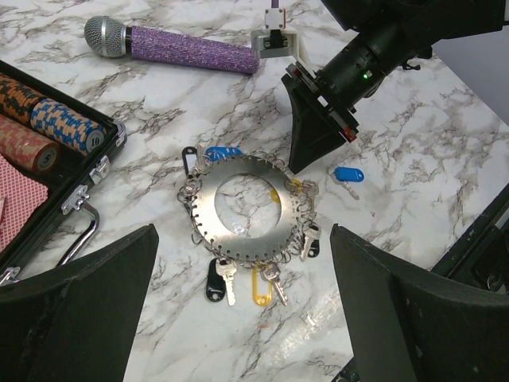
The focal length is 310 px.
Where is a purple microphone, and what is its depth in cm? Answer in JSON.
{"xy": [191, 49], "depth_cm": 43.9}
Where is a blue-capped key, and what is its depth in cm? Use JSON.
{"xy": [223, 151], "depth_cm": 41.5}
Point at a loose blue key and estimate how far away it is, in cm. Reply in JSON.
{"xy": [347, 174], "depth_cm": 45.2}
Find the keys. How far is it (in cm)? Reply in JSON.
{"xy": [262, 282], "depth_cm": 36.0}
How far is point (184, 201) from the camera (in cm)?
37.6
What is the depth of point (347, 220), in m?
0.426
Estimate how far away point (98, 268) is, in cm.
9.5
